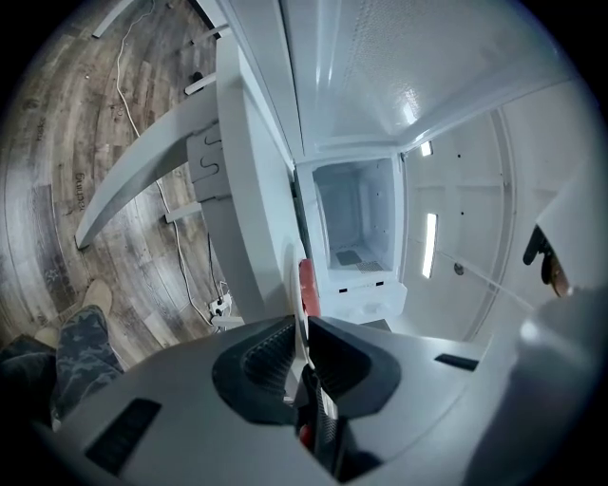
Depth-wise, pixel x=367, y=165 or pixel x=245, y=121: which comes first? pixel x=245, y=121
I want to know how far pixel x=427, y=197 is from pixel x=298, y=187. 393.1 centimetres
Where along the depth axis is pixel x=359, y=337, counting from the camera? 6.7 centimetres
